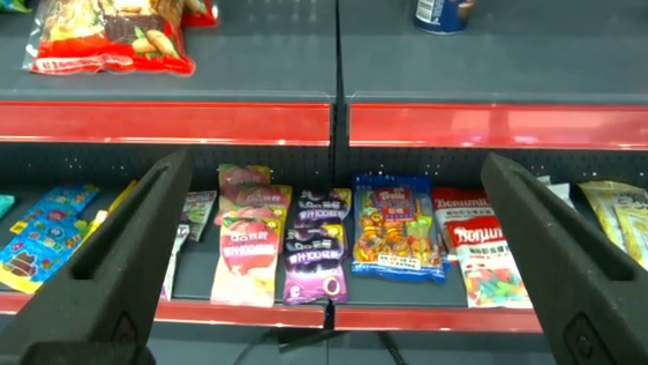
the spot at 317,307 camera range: 63 cm
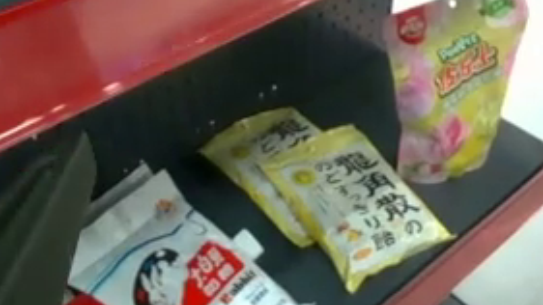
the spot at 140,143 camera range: 69 cm
